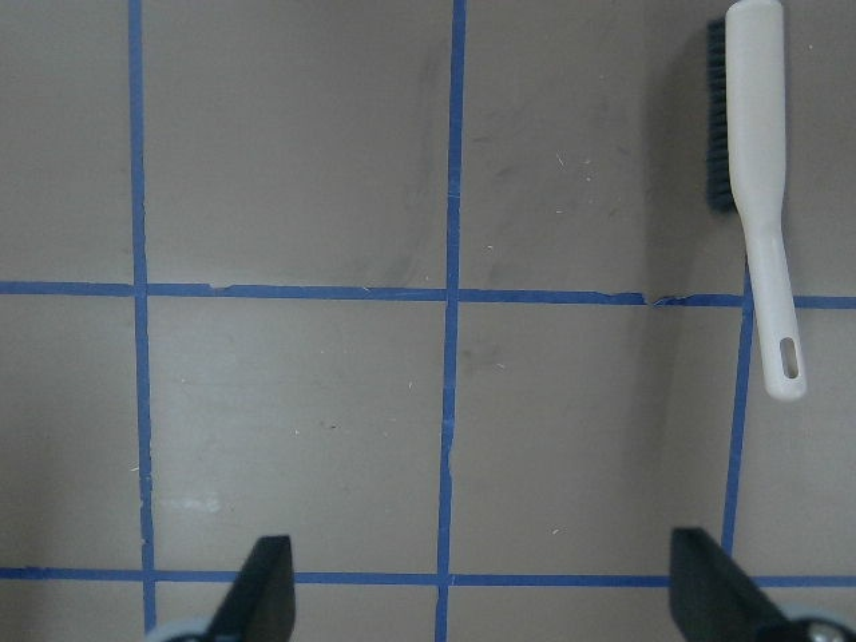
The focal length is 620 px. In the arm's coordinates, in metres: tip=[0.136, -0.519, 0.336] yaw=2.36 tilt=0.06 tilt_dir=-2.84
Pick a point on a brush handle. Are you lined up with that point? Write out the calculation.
Brush handle: pixel (780, 344)
Spot straight below the gripper: (438, 373)
Offset right in the picture ≈ 0.228 m
Offset up in the picture ≈ 0.025 m
Picture right, in the arm's axes = (cos(yaw), sin(yaw)) = (cos(2.36), sin(2.36)) = (-0.710, 0.704)
Picture up, in the arm's axes = (-sin(yaw), cos(yaw)) = (-0.704, -0.710)
Move = offset right · picture right + offset up · picture up = 0.228 · (-0.710, 0.704) + 0.025 · (-0.704, -0.710) = (-0.179, 0.143) m
Goal = tip + move = (0.136, -0.519) + (-0.179, 0.143) = (-0.043, -0.376) m
Distance to move = √((-0.179)² + 0.143²) = 0.229 m
Lined up (within 0.02 m)? 0.229 ≥ 0.02, so no
